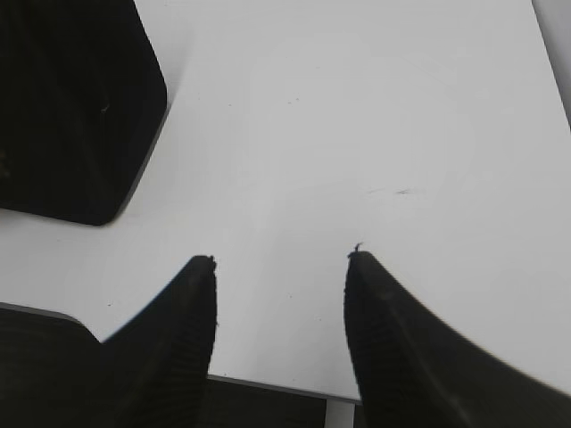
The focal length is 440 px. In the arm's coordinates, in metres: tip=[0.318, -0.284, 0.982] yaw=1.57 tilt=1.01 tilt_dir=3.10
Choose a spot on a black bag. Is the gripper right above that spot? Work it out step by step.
Black bag: pixel (71, 107)
Where the gripper would land: (259, 409)
Offset right in the image ≈ -0.146 m
Offset up in the image ≈ 0.197 m
Image right, in the arm's axes = (cos(yaw), sin(yaw)) = (cos(1.57), sin(1.57)) = (0.001, 1.000)
Image up, in the arm's axes = (-sin(yaw), cos(yaw)) = (-1.000, 0.001)
Move = offset right × image right + offset up × image up = -0.146 × (0.001, 1.000) + 0.197 × (-1.000, 0.001) = (-0.197, -0.146) m
New position = tip + move = (0.318, -0.284) + (-0.197, -0.146) = (0.121, -0.430) m
Length of the move = √((-0.197)² + (-0.146)²) = 0.245 m
Lined up (within 0.02 m)? 0.245 ≥ 0.02, so no
